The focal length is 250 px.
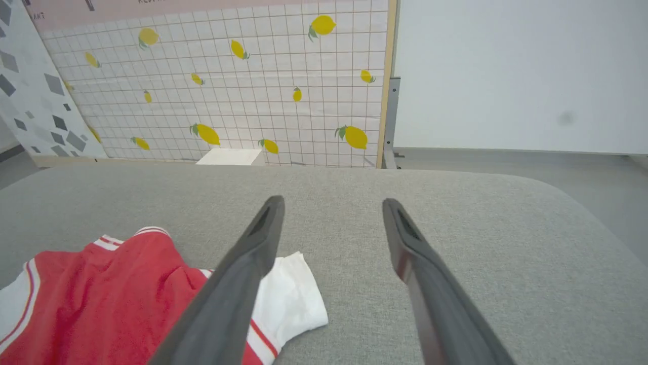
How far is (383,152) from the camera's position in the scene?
1.013 metres

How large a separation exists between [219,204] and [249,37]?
24.67 inches

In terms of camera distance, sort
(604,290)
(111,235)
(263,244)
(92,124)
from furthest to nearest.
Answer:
(92,124)
(111,235)
(604,290)
(263,244)

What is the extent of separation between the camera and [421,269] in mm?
74

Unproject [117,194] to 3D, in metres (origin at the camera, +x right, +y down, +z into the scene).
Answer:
(-0.338, 0.020, 0.398)

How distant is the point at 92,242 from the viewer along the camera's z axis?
30.8cm

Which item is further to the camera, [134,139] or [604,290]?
[134,139]

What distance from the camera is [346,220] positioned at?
1.055 ft

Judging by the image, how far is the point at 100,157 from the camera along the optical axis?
3.713 feet

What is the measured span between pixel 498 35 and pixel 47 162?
205.0 cm

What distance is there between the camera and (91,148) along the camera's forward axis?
110.7 centimetres

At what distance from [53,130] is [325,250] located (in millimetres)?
1495

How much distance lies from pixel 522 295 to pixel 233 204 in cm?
35.5

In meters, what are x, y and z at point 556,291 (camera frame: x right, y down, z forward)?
(0.231, 0.109, 0.243)

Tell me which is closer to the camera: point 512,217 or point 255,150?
point 512,217

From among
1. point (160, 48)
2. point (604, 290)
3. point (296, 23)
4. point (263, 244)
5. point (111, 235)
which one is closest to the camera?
point (263, 244)

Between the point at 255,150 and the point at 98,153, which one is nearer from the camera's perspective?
the point at 255,150

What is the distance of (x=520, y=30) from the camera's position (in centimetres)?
79.1

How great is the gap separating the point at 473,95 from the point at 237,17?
0.850 metres

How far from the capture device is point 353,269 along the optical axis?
0.856 feet

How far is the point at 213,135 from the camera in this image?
97.8cm

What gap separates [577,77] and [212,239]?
123.0 centimetres

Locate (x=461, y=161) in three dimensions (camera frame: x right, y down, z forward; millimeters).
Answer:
(591, -86, 1082)
